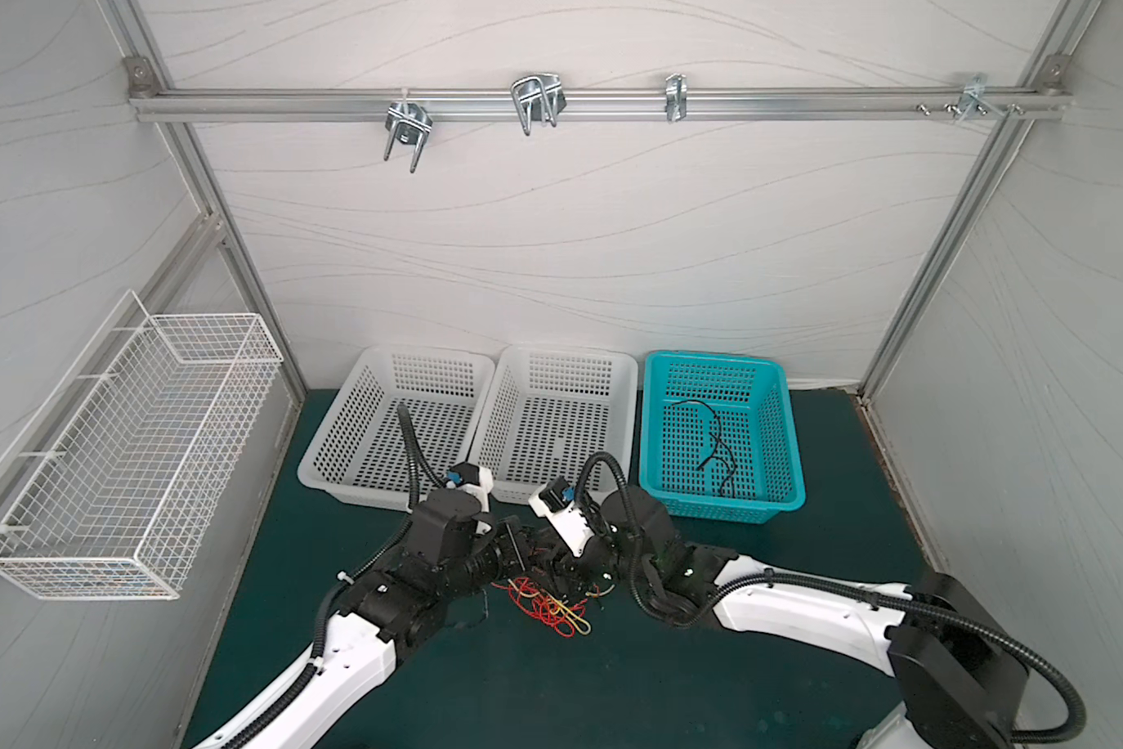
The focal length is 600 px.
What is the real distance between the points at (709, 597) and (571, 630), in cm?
34.8
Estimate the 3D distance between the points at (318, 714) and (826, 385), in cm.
114.6
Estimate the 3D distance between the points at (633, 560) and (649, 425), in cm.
44.8
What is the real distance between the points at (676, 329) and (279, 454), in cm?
82.5
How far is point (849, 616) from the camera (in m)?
0.51
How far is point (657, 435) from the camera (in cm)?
116.6
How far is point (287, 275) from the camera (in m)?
1.06
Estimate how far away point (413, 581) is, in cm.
60.5
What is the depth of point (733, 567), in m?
0.62
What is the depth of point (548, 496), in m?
0.70
